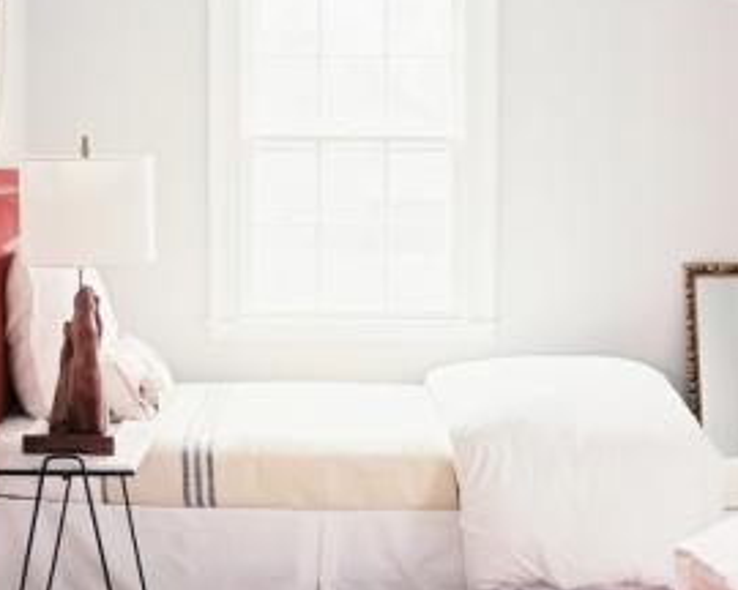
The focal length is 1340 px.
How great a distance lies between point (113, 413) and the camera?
3940mm

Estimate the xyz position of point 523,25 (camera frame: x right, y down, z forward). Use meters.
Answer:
(0.58, -1.01, 5.07)

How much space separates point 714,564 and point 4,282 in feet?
7.83

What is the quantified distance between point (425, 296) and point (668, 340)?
934mm

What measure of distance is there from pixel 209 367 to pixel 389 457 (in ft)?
4.38

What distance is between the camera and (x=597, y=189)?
509 centimetres

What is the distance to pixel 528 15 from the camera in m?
5.06

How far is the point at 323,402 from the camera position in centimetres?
451

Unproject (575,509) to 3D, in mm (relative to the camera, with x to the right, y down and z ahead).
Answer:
(576, 600, 3761)

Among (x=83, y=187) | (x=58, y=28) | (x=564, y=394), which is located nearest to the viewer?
(x=83, y=187)

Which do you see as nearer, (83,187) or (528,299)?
(83,187)

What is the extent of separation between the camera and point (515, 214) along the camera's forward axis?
5095 mm

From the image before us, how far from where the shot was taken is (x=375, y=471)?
154 inches

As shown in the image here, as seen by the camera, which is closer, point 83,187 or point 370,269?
point 83,187

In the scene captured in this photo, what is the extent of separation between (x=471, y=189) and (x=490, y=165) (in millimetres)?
117

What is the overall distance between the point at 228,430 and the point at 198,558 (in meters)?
0.39

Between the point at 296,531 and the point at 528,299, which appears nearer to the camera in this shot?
the point at 296,531

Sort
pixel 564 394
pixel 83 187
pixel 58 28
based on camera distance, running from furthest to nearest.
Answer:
pixel 58 28 > pixel 564 394 > pixel 83 187

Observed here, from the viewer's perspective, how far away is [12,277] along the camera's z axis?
4.11 m

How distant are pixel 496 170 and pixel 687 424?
145 centimetres

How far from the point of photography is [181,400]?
4.50m

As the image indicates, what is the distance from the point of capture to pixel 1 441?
3833 mm

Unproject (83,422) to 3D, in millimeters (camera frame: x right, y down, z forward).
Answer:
(-744, 331, 3483)
